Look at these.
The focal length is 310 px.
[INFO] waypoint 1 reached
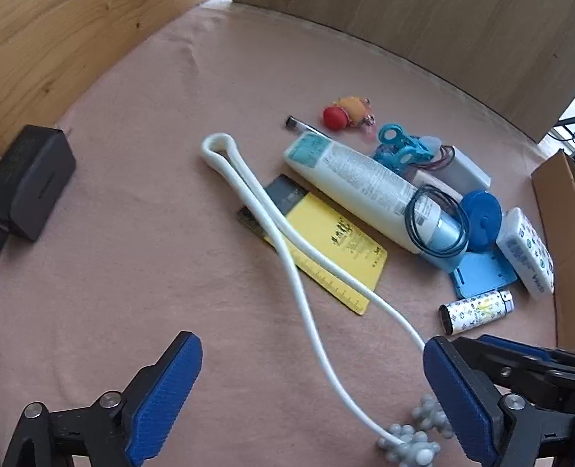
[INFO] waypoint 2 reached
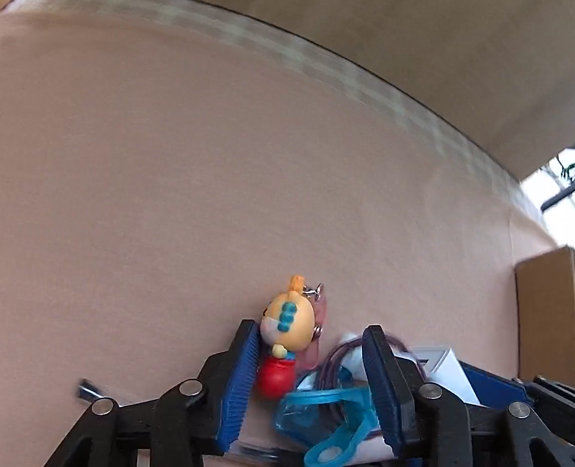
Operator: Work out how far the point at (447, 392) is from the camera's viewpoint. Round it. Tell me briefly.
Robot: 7 centimetres from the camera.
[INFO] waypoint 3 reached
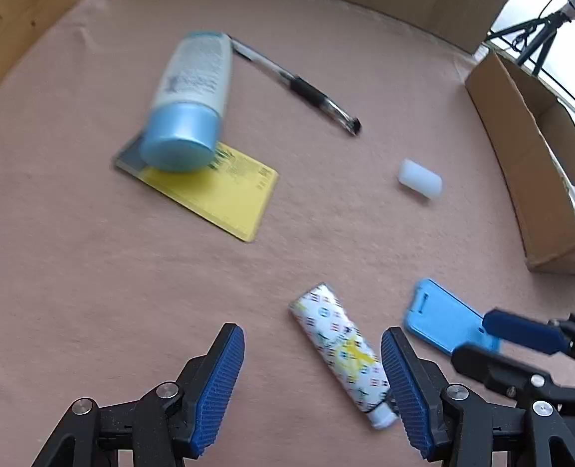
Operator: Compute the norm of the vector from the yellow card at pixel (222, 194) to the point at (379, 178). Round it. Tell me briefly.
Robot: Somewhere around 11 centimetres.
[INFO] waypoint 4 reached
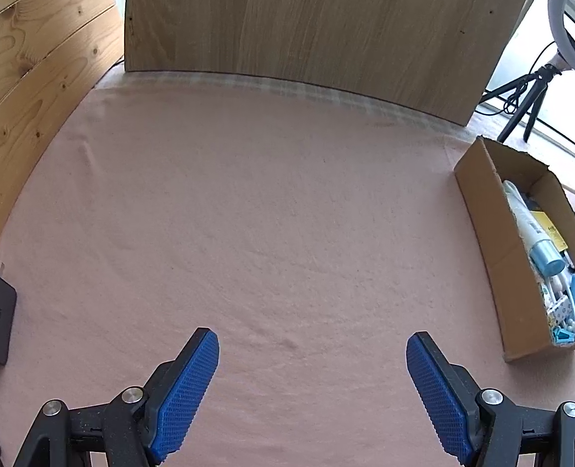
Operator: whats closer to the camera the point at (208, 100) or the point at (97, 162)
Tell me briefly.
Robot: Should be the point at (97, 162).
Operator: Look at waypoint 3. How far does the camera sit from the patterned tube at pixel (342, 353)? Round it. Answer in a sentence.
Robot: The camera is 14 centimetres from the patterned tube at pixel (342, 353).
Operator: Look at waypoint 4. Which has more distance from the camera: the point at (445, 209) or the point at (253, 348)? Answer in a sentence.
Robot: The point at (445, 209) is further.
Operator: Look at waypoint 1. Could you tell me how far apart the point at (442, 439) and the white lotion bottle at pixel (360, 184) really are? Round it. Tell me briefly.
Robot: Estimated: 18 centimetres.
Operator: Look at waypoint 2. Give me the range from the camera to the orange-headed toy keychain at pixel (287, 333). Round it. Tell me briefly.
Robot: 10 centimetres from the camera.
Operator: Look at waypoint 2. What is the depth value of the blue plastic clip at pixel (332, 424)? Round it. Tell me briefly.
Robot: 11 centimetres from the camera.
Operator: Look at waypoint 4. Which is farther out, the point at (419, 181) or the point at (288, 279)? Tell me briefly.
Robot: The point at (419, 181).
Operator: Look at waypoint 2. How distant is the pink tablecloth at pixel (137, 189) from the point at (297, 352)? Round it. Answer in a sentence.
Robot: The distance is about 10 centimetres.
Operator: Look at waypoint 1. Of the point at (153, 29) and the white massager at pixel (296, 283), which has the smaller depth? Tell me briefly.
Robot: Going with the white massager at pixel (296, 283).
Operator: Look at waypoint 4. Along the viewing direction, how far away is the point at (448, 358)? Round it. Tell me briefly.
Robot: Approximately 22 centimetres.
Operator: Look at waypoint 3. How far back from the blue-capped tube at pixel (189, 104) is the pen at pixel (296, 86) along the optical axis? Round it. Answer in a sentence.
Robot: It's 6 centimetres farther away.
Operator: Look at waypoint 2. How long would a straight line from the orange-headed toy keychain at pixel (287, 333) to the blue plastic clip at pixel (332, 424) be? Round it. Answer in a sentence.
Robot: That's roughly 5 centimetres.
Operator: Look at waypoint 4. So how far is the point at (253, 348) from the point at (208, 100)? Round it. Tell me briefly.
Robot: approx 29 centimetres
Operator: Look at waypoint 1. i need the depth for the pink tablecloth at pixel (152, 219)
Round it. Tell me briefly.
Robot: Close to 17 centimetres.
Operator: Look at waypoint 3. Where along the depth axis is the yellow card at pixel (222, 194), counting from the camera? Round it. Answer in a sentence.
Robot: The depth is 17 centimetres.
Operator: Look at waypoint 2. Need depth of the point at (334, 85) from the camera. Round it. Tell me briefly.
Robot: Estimated at 20 centimetres.
